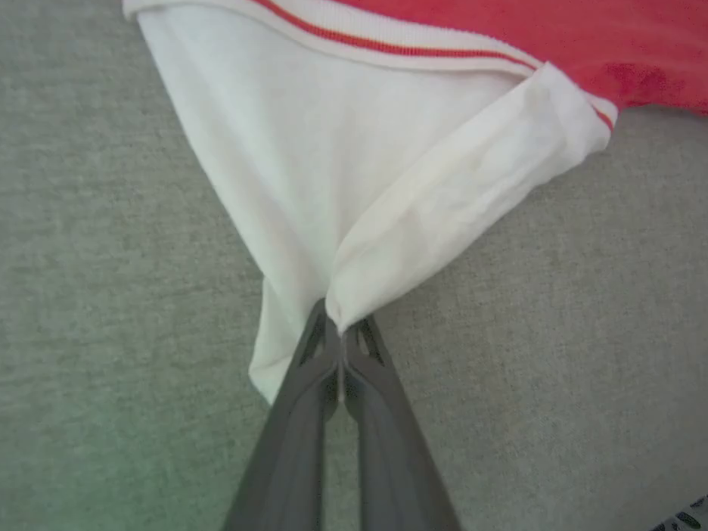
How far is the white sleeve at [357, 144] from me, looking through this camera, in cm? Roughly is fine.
Its depth is about 11 centimeters.

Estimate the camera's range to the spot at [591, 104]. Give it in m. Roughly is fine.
That's 0.13 meters.

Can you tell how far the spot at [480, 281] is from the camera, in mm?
Maybe 121 millimeters.

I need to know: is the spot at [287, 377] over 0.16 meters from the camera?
No

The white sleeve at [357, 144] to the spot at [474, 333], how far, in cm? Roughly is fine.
Estimated: 7 centimeters.

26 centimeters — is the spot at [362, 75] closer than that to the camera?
Yes

